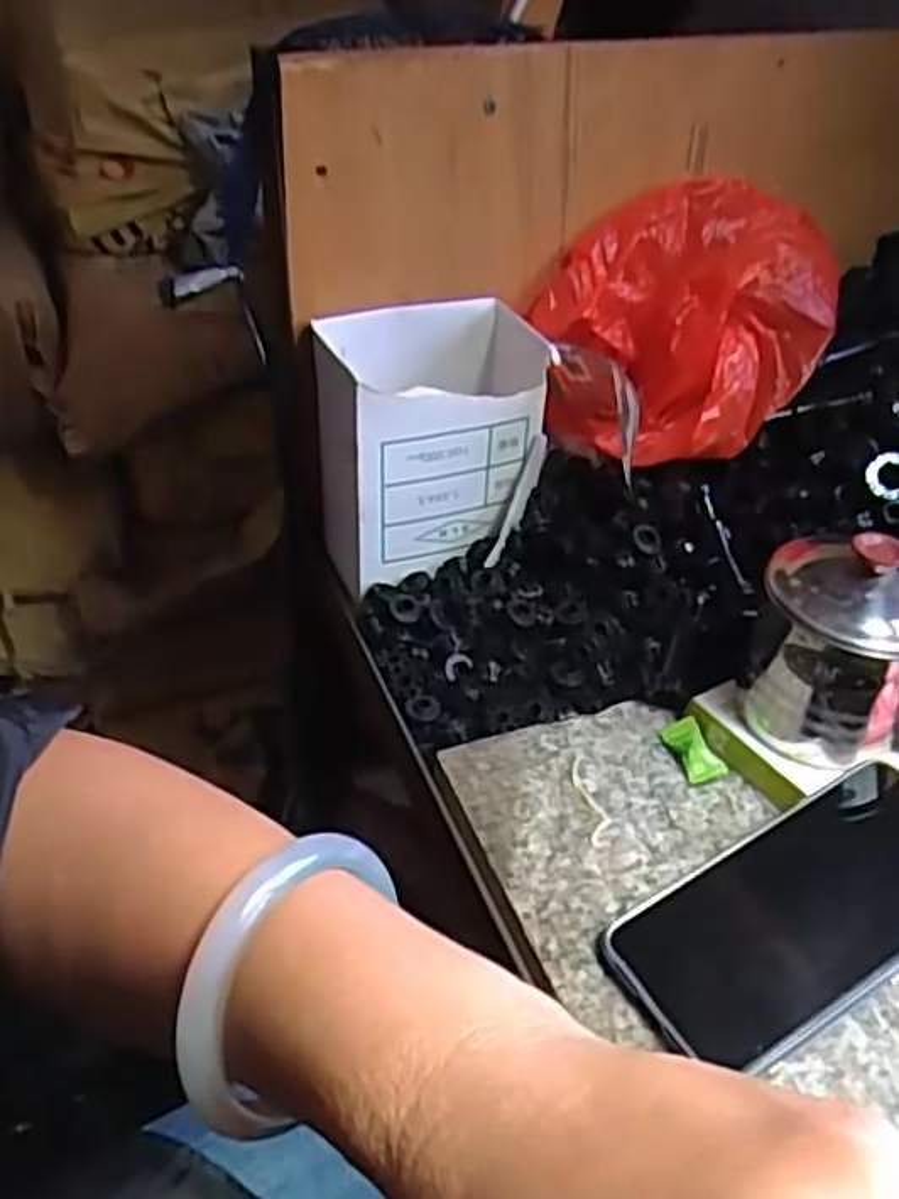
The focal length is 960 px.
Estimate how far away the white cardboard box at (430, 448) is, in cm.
56.9
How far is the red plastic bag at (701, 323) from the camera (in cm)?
57.3
